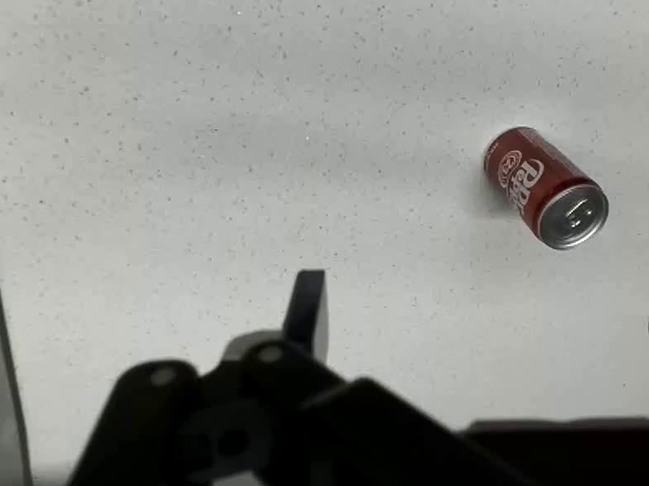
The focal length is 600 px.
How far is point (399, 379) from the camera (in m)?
0.634
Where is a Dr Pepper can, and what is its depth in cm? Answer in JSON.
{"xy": [556, 197], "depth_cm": 42.0}
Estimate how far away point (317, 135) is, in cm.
46.6
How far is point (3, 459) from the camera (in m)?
0.564
